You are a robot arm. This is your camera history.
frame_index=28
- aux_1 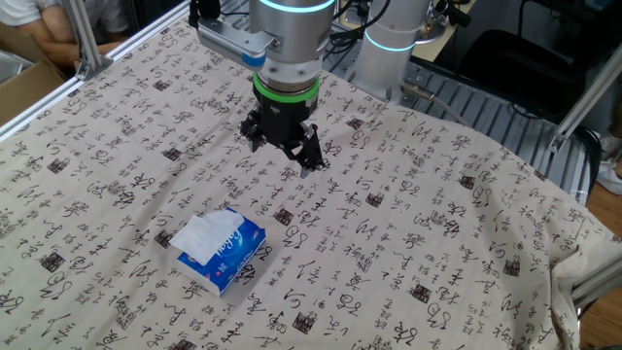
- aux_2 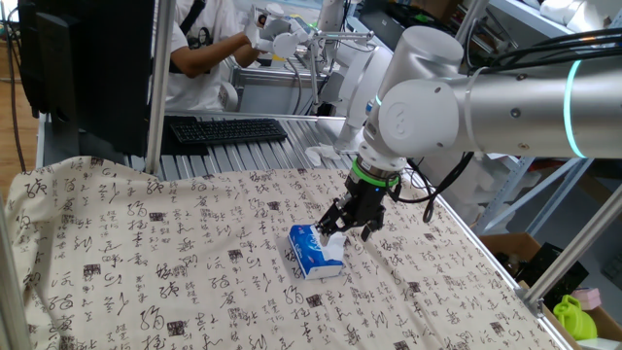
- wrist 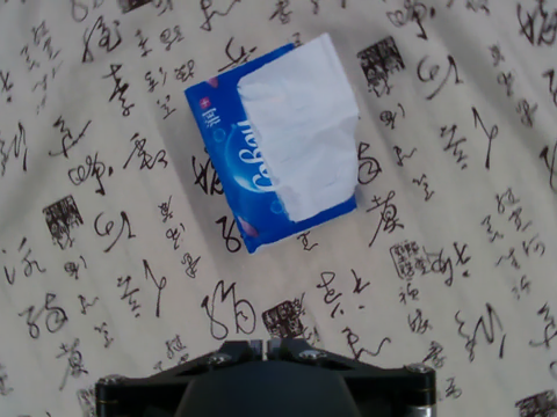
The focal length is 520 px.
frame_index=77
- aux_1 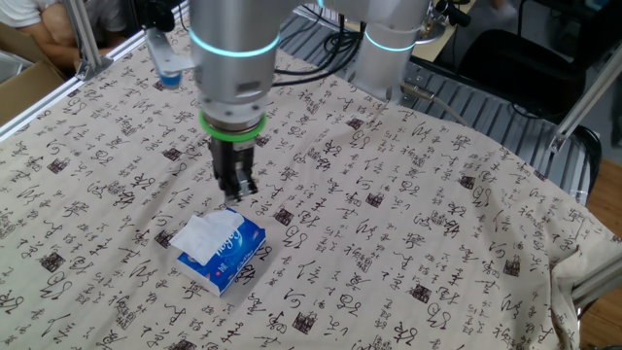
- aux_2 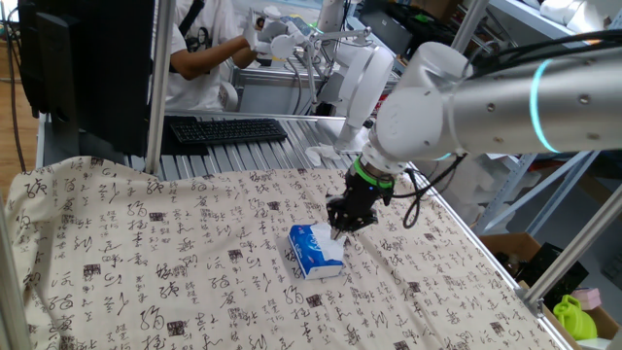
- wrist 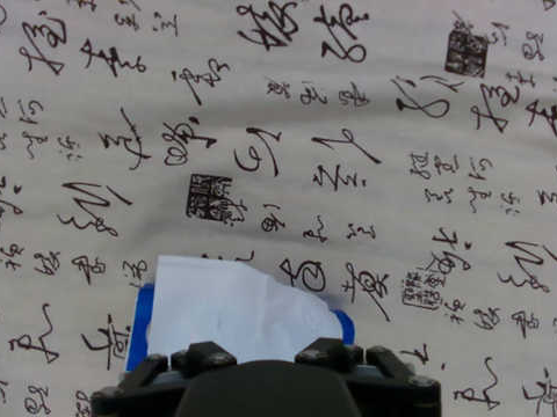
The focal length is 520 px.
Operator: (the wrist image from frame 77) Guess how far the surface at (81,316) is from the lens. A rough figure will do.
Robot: 35 cm
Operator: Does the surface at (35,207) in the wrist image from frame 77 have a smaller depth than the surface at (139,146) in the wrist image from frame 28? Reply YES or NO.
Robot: YES
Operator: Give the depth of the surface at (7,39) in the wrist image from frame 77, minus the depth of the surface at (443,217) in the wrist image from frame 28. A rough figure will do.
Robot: -8 cm
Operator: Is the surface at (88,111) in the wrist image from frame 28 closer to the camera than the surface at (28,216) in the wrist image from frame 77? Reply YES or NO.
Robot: NO
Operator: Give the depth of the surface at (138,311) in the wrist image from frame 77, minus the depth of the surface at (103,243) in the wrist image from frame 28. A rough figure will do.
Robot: -15 cm
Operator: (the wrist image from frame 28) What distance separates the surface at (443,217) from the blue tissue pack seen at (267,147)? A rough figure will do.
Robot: 16 cm
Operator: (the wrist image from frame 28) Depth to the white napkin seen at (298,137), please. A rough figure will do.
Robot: 39 cm
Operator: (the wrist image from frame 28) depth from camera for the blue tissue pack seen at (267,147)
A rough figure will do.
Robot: 39 cm
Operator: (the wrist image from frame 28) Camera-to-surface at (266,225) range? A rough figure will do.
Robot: 40 cm
